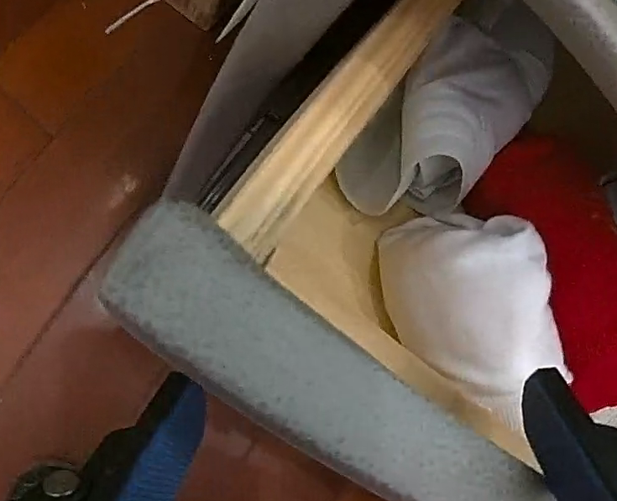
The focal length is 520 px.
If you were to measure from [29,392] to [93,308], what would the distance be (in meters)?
0.107

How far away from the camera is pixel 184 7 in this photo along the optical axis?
0.522 m

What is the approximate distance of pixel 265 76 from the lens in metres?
0.199

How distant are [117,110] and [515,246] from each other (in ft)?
1.463

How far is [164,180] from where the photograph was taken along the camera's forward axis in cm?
50.7

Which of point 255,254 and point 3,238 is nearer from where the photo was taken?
point 255,254

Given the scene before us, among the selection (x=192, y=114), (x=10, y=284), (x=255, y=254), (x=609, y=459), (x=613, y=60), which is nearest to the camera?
(x=609, y=459)

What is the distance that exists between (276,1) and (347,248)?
0.103 m

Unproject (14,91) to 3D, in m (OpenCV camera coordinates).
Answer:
(-0.308, -0.159, 0.455)

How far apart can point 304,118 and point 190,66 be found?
446mm

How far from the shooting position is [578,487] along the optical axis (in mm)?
74

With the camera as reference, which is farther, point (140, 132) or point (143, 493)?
point (140, 132)

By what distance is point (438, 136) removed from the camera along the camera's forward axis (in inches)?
7.14

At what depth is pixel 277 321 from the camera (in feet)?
0.331

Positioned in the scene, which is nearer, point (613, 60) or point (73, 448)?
point (613, 60)

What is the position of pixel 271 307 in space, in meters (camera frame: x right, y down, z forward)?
(-0.007, 0.011, 0.101)

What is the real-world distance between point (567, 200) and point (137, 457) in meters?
0.186

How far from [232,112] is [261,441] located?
0.382m

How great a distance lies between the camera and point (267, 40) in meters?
0.175

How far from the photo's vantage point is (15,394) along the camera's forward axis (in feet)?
1.401

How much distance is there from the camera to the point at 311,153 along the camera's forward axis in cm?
13.6

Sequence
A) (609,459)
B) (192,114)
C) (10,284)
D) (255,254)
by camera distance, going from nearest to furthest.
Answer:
(609,459) → (255,254) → (10,284) → (192,114)

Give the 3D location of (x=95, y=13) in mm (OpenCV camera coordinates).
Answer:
(-242, -258, 494)
